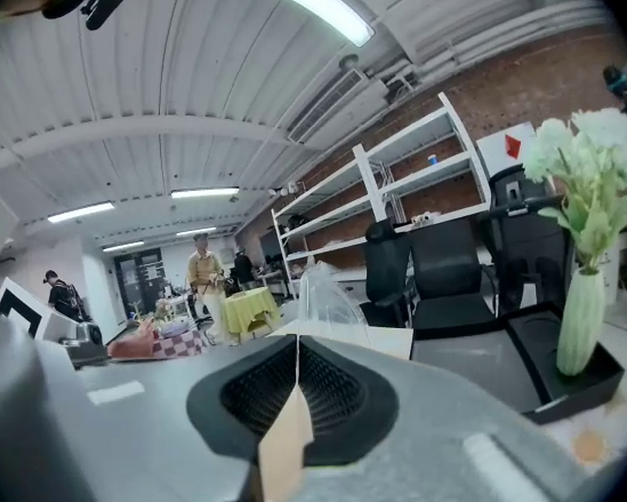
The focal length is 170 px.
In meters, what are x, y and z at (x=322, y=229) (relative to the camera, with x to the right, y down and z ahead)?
(0.169, -0.397, 3.131)

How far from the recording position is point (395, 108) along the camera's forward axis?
1748 mm

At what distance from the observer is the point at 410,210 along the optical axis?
1.98 m

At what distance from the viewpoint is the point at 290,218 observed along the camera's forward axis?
295.9 centimetres

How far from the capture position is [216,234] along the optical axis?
5188 millimetres

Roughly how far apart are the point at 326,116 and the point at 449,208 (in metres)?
1.81

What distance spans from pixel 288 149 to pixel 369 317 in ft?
9.41

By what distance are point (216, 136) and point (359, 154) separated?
192.2 cm

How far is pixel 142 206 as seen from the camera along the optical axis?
2571 millimetres

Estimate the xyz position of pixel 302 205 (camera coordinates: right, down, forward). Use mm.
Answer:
(-190, -783, 2882)

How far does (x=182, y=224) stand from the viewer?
424.4 cm

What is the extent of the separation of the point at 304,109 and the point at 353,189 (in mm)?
1330

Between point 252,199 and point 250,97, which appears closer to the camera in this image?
point 250,97

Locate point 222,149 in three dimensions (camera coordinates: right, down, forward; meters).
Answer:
(-1.378, -1.571, 2.209)

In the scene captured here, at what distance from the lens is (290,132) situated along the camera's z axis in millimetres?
2291

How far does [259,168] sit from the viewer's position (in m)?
3.11

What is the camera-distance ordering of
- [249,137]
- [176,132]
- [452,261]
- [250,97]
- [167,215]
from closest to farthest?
[452,261], [176,132], [250,97], [249,137], [167,215]

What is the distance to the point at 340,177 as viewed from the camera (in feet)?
6.87

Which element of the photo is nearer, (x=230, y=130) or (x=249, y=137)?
(x=230, y=130)

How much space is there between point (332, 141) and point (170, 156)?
2438mm

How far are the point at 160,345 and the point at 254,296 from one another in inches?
41.80

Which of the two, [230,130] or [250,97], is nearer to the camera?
[250,97]

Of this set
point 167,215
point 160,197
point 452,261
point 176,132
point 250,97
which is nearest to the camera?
point 452,261
